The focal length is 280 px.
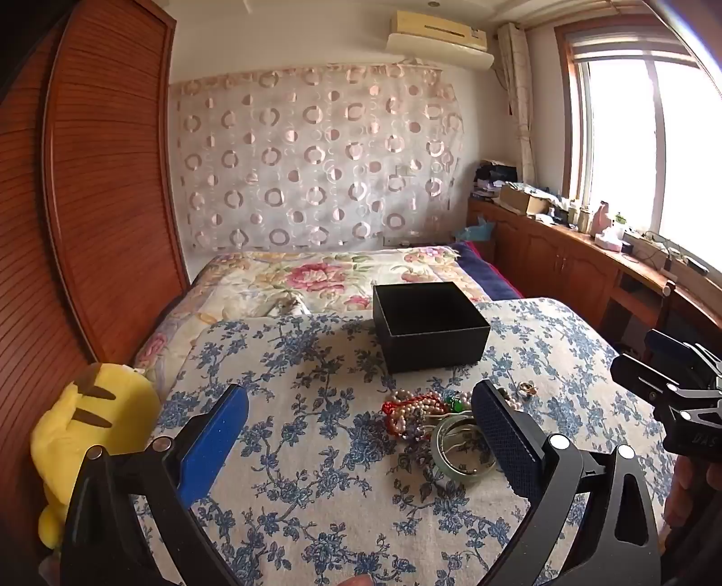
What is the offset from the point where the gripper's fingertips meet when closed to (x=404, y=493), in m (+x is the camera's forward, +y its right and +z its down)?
(0.064, 0.038, 0.124)

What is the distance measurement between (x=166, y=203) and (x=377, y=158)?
1.527m

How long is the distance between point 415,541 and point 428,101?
241.2cm

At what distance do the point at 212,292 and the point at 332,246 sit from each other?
1309 millimetres

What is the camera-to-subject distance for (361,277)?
1.241 metres

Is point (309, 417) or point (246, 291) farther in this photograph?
point (246, 291)

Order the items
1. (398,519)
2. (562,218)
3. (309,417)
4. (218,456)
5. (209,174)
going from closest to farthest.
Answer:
(218,456)
(398,519)
(309,417)
(562,218)
(209,174)

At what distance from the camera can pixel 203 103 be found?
1.427 metres

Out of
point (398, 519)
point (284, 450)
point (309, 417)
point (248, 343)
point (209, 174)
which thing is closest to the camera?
point (398, 519)

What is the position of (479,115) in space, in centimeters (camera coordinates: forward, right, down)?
(179.1, 100.9, -162.9)

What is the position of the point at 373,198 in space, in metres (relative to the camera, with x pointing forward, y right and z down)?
(2.060, 0.101, -0.848)

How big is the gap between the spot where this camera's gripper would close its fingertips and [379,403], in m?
0.173

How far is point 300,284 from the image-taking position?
1195 millimetres

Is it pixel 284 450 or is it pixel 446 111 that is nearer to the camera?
pixel 284 450

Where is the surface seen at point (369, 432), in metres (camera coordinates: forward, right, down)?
(0.254, 0.009, 0.124)

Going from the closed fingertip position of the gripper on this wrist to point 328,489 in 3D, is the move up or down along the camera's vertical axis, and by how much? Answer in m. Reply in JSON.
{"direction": "down", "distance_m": 0.122}

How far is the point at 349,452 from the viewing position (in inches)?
9.22

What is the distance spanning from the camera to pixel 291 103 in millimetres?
1588

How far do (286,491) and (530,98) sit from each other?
8.523ft

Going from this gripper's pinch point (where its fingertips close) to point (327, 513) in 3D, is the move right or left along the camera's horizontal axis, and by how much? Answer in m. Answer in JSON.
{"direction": "left", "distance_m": 0.027}

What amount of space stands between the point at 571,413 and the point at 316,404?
306mm

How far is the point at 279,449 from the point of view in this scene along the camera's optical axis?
0.765 ft

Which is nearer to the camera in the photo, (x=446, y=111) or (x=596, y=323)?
(x=596, y=323)

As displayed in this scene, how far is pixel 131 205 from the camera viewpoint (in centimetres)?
71.1

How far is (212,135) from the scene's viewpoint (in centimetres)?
157.8

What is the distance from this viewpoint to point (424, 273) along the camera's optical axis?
128.2 centimetres

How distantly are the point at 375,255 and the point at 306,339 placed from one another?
1096mm
